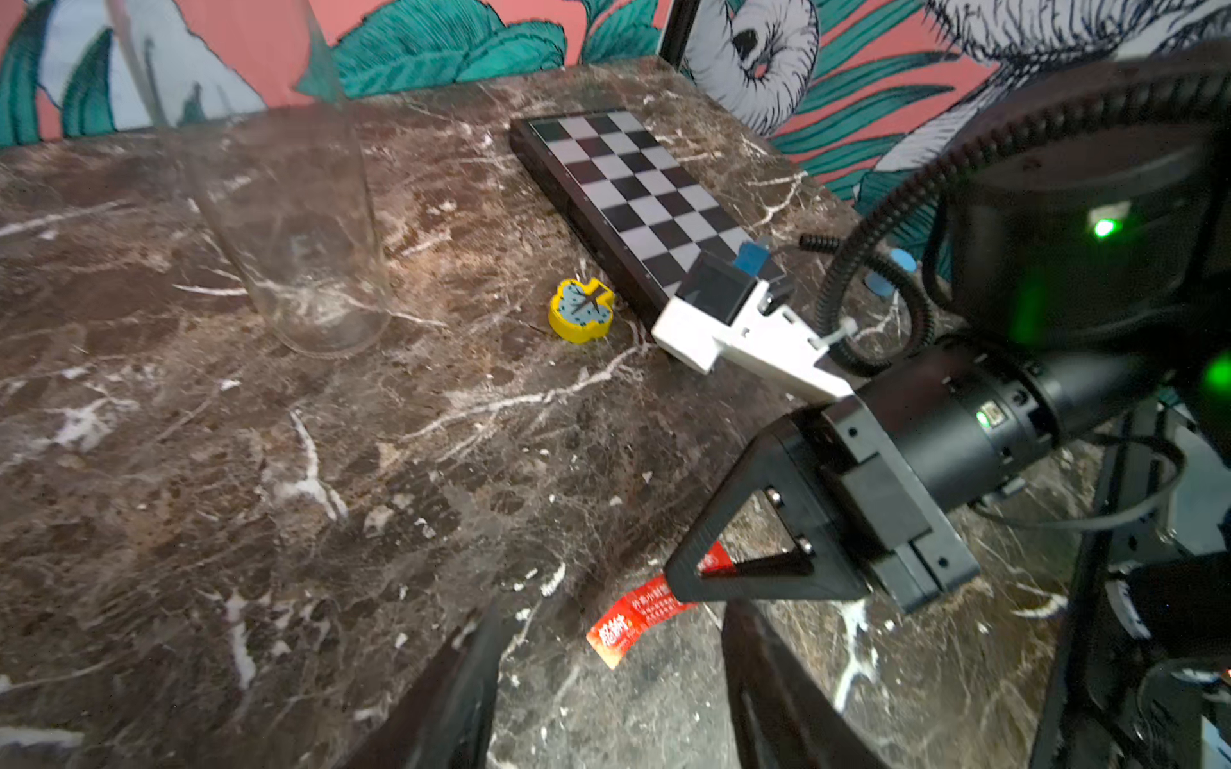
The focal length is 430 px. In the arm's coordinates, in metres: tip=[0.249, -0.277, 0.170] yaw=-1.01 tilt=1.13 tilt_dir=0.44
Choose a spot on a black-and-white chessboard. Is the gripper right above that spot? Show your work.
Black-and-white chessboard: pixel (635, 204)
Where the gripper would land: (529, 674)
Error right in the picture ≈ 0.059 m
Error up in the picture ≈ 0.340 m
Picture right, in the arm's axes = (cos(yaw), sin(yaw)) = (cos(-1.01), sin(-1.01)) = (0.532, -0.847)
Picture up, in the arm's axes = (-sin(yaw), cos(yaw)) = (0.847, 0.532)
Move = error right × picture right + error up × picture up = 0.059 × (0.532, -0.847) + 0.340 × (0.847, 0.532) = (0.319, 0.131) m
Target = tip + move = (0.249, -0.277) + (0.319, 0.131) = (0.568, -0.146) m
Length of the move = √(0.319² + 0.131²) = 0.345 m
Lined up (within 0.02 m)? 0.345 ≥ 0.02, so no
